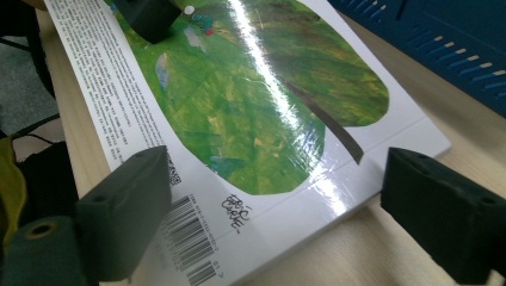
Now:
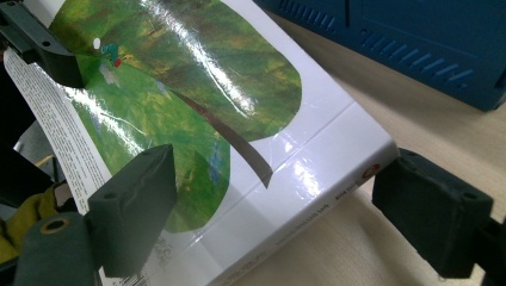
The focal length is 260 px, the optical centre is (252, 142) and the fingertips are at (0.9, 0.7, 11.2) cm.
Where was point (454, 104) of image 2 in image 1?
[500, 121]
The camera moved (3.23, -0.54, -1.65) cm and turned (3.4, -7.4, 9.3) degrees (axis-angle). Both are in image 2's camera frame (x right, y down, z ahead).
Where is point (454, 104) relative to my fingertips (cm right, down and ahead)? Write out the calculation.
Same point in image 1: (500, 121)
Lens distortion: small
Without the rotation = (500, 121) rotated by (-3.4, 7.4, -9.3) degrees = (564, 86)
Shift in x = 564 − 454 = 110 px
Pixels from centre = 564 − 252 = 312 px
Depth = (focal length × move right − pixels from centre × move ahead) / shift = (260 × 3.23 − 312 × (-1.65)) / 110 = (839.8 − (-514.8)) / 110 = 1354.6 / 110 = 12.3 cm
Right of the camera = (x − centre x) × depth / focal length = (454 − 252) × 12.3 / 260 = 9.6 cm
Down from the camera = (y − centre y) × depth / focal length = (104 − 142) × 12.3 / 260 = -1.8 cm
Offset = (right, down, depth) − fingertips = (9.6, -1.8, 12.3) − (0.9, 0.7, 11.2) = (8.7, -2.5, 1.1) cm
If I closed now, would that point be between the fingertips? no
